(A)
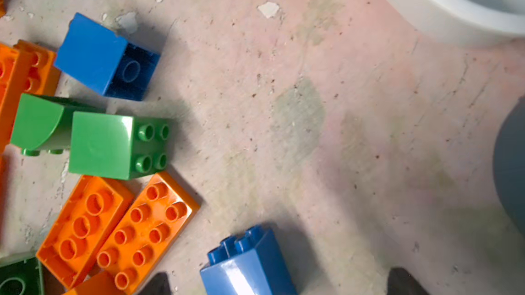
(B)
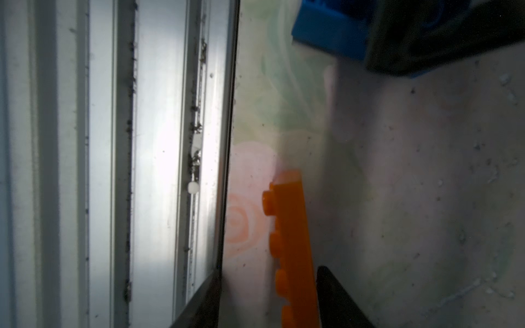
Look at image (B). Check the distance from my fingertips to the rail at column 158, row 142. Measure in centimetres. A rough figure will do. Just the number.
8
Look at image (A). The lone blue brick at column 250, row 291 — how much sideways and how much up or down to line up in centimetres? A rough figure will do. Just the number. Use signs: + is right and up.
-1, -5
